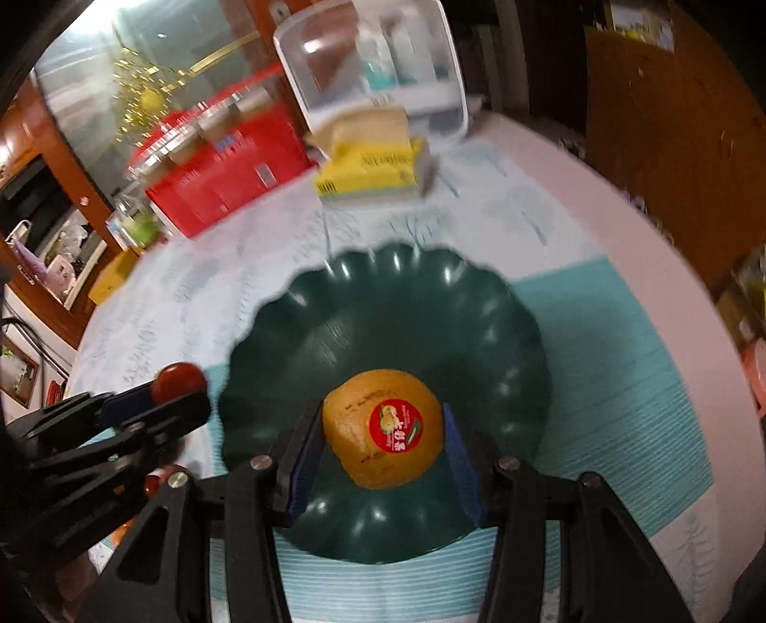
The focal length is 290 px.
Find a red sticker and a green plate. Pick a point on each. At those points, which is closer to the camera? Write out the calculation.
Red sticker: at (395, 420), depth ≈ 10.0 cm
Green plate: at (434, 317), depth ≈ 21.9 cm
Comparison: 10.0 < 21.9
Answer: red sticker
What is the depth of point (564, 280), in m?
0.215
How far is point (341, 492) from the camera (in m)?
0.165
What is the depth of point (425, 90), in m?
0.313
